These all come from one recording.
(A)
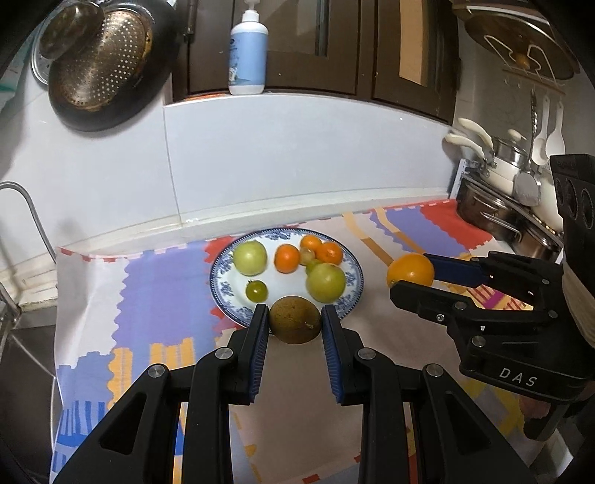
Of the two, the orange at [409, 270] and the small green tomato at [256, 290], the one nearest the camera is the orange.
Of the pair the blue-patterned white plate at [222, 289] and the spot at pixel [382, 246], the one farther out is the spot at pixel [382, 246].
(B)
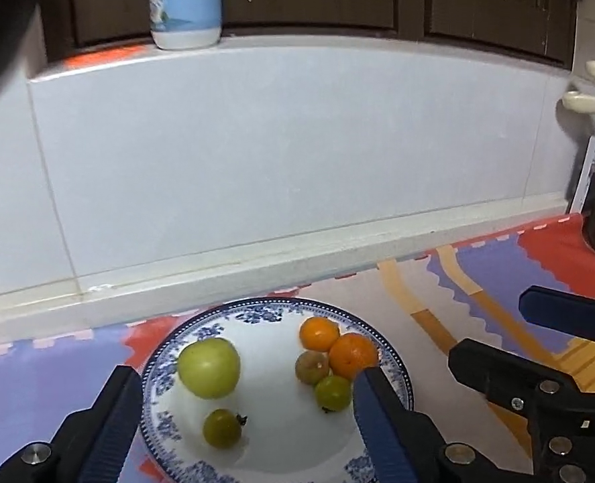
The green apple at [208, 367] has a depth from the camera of 28.9 cm.
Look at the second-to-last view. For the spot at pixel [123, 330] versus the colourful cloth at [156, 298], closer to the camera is the spot at pixel [123, 330].
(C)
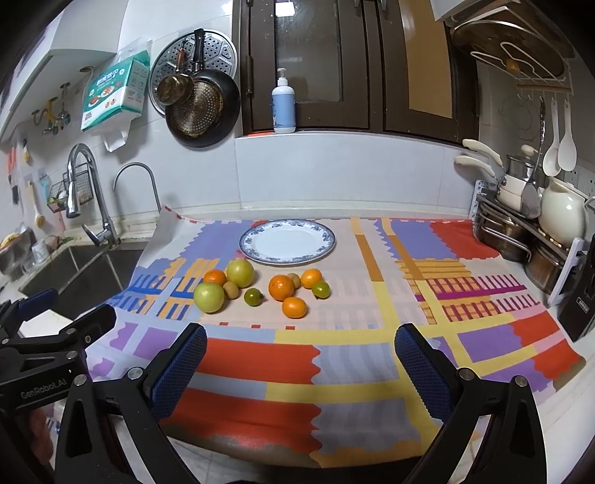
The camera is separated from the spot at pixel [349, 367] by 25.1 cm.
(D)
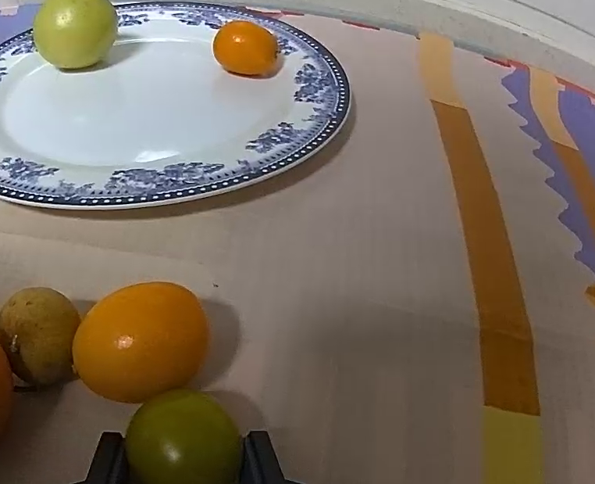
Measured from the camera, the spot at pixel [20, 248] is 15.7 cm away.
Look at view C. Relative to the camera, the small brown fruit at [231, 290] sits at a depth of 36.2 cm.
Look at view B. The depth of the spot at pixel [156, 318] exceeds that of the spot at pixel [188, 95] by 6.7 cm.
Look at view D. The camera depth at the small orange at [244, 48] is 24.5 cm.
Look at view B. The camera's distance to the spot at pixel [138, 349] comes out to 34.4 cm.
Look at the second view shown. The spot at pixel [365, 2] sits 38.8 cm from the camera.
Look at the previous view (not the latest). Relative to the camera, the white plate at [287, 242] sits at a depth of 53.1 cm.
